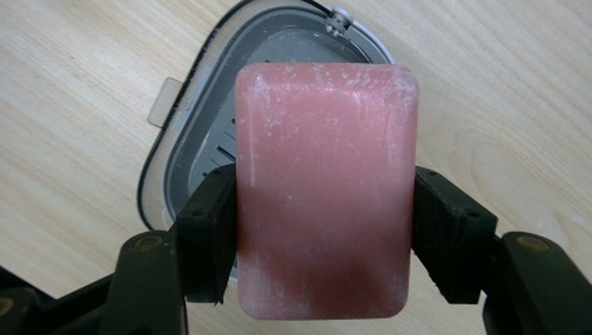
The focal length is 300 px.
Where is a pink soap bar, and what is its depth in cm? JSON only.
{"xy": [327, 115], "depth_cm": 7.5}
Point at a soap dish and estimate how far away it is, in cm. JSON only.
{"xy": [284, 31], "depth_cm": 15.1}
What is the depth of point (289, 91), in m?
0.074
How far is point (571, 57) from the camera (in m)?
0.166
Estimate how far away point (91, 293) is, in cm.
6.1
